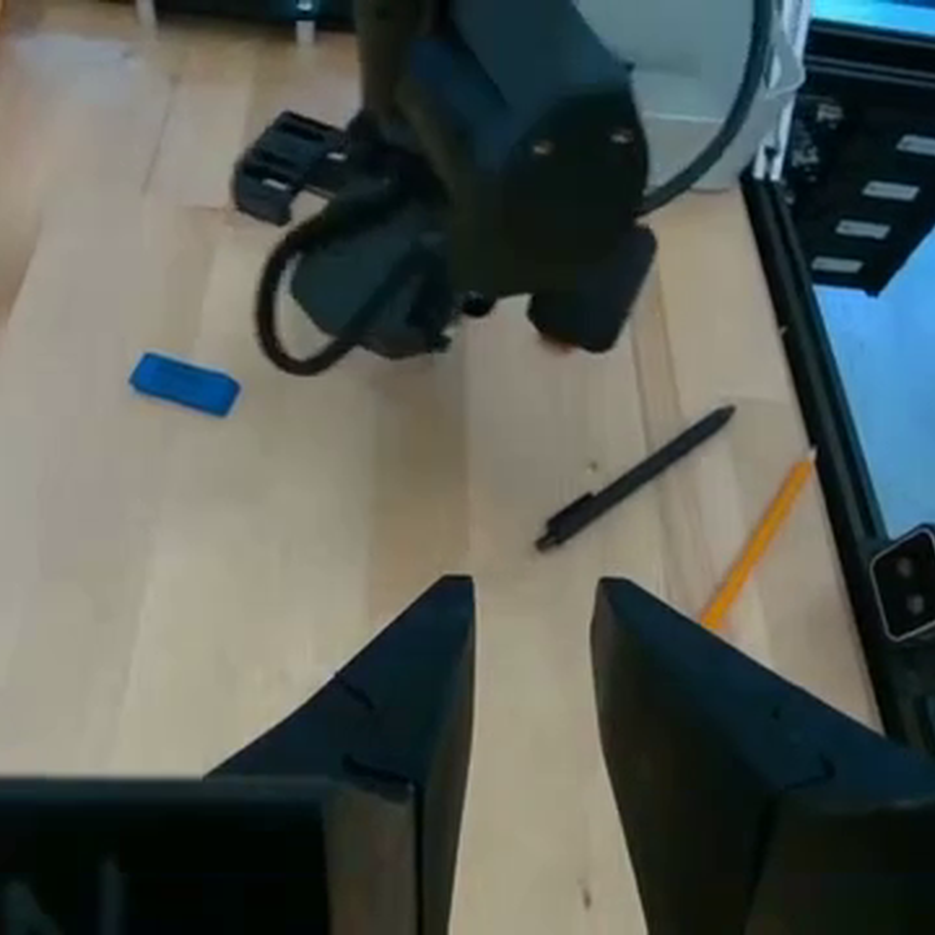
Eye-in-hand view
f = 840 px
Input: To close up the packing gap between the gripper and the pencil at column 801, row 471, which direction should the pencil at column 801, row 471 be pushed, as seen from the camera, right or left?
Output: Left
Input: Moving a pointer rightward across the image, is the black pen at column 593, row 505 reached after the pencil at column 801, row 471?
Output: No
